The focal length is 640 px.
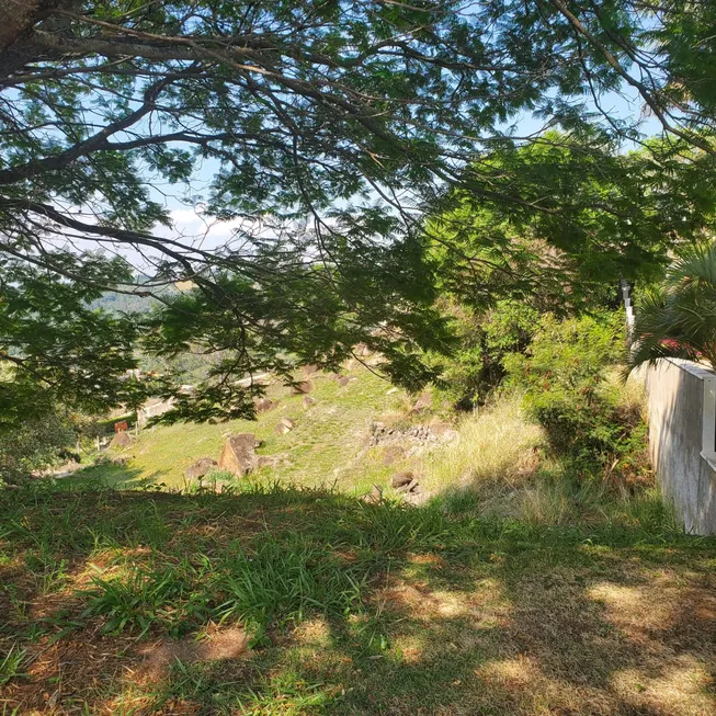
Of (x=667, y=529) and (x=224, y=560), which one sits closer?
(x=224, y=560)

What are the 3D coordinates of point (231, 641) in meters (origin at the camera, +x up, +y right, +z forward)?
(-1.36, -0.60, 3.04)

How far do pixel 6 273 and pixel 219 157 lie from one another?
2.45 metres

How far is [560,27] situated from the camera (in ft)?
16.2

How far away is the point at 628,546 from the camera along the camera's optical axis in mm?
4551

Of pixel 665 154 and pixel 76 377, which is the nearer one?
pixel 665 154

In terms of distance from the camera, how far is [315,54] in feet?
15.1

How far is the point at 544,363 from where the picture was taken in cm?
1236

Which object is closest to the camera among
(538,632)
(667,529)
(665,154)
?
(538,632)

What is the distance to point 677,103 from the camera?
456 cm

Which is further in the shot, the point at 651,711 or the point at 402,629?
the point at 402,629

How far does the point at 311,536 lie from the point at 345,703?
1.54m

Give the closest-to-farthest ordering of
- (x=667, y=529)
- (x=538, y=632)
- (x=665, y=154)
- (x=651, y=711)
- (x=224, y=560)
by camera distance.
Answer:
(x=651, y=711)
(x=538, y=632)
(x=224, y=560)
(x=665, y=154)
(x=667, y=529)

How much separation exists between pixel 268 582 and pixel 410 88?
3970mm

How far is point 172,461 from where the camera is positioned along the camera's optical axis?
85.5 ft

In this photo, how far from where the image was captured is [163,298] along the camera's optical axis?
602cm

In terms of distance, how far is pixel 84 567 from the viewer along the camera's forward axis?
12.2ft

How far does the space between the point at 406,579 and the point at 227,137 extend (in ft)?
14.9

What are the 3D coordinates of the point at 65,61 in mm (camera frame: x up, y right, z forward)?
(2540, -2512, 5461)

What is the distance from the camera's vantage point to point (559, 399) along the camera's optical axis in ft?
38.1

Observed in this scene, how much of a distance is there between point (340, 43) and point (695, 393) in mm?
5630

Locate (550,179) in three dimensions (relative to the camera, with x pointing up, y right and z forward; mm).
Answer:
(1362, 1471, 4852)

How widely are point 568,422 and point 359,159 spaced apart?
26.9ft
